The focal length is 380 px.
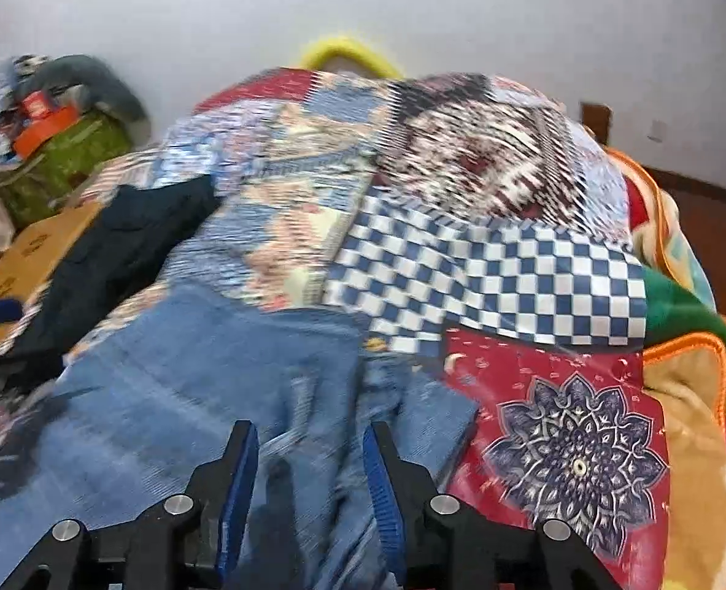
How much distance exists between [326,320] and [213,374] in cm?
5.9

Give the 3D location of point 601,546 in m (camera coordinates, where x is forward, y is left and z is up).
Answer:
(0.143, -0.139, -0.128)

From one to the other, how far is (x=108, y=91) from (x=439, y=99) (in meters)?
1.418

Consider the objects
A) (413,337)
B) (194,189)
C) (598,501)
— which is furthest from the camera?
(194,189)

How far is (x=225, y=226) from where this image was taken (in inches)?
12.26

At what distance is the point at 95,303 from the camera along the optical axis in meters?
0.242

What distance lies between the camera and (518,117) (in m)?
0.369

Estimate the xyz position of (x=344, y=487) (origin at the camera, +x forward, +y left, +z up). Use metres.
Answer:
(0.130, 0.005, -0.072)

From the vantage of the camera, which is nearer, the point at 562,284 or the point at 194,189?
the point at 562,284

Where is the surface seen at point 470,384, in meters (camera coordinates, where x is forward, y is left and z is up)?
(0.217, -0.065, -0.051)

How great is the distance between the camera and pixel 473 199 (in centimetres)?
31.8

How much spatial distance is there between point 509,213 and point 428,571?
29.4 centimetres

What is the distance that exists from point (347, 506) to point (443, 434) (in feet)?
0.186

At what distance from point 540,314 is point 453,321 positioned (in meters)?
0.070

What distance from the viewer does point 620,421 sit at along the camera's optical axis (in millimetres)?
190

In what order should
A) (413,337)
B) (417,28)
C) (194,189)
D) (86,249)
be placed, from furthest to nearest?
(417,28)
(194,189)
(86,249)
(413,337)

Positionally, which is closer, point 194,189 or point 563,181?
point 563,181

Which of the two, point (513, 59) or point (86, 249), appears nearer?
point (86, 249)

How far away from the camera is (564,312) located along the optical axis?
256 mm

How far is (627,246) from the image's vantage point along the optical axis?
258mm

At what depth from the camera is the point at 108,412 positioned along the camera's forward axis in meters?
0.143

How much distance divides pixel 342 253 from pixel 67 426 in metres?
0.214

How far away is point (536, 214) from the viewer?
298 mm
